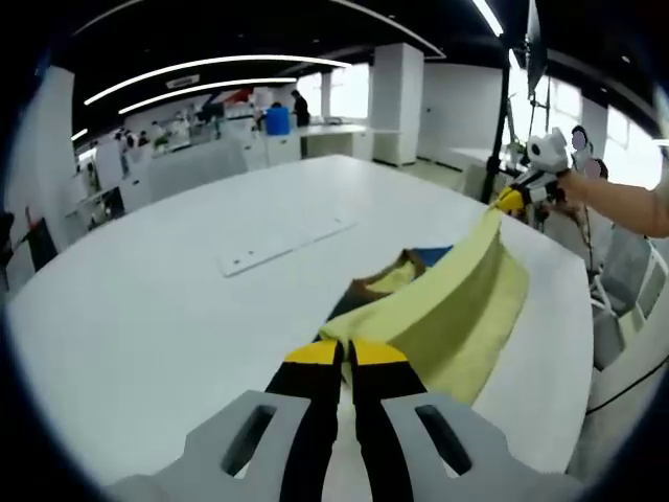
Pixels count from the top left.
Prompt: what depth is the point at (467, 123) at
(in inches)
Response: 131.5 inches

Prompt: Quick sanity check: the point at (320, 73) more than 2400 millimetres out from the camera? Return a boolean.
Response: true

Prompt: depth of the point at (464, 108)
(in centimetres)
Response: 322.1 centimetres

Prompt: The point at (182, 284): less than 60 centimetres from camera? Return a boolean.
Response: true

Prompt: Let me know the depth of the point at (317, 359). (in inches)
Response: 3.4 inches

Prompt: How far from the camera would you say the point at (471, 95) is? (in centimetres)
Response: 297.5 centimetres

